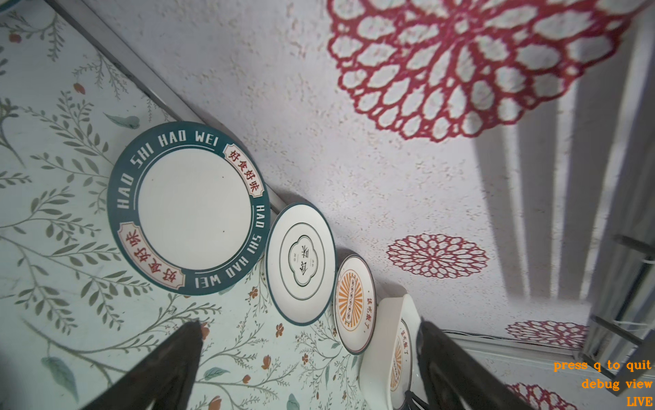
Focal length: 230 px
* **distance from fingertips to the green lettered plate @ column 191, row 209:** 220 millimeters
